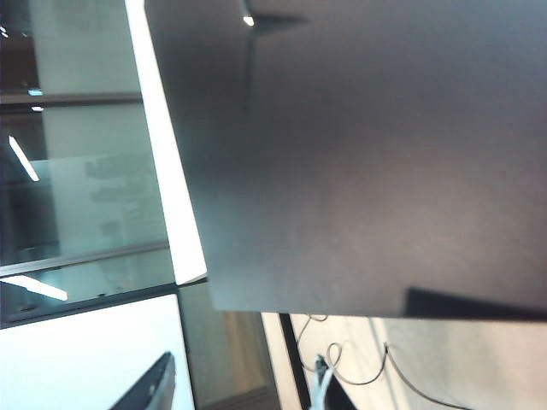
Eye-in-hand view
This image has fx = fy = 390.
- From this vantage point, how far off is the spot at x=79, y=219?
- 208.7 centimeters
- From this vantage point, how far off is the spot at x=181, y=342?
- 110.4 centimeters
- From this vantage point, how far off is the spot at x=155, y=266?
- 216.6 centimeters
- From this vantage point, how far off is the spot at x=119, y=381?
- 103.2 centimeters
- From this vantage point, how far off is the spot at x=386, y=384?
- 135.7 centimeters
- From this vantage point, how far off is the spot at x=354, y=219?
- 9.4 centimeters
